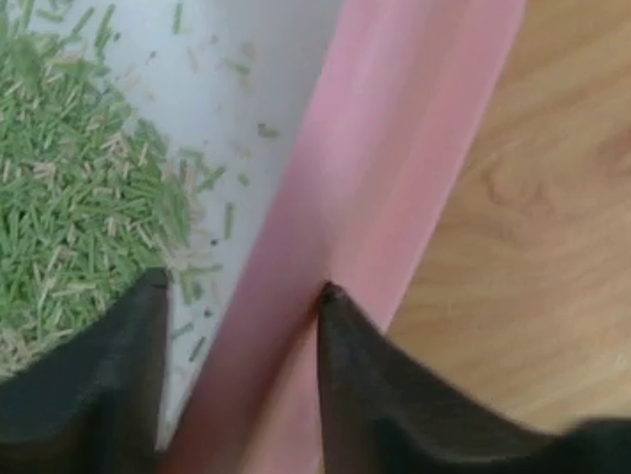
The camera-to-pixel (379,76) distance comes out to 126 millimeters.
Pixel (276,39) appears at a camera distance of 249 millimeters.
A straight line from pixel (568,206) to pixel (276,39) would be 121 millimeters long.
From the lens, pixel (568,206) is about 255 millimeters away.
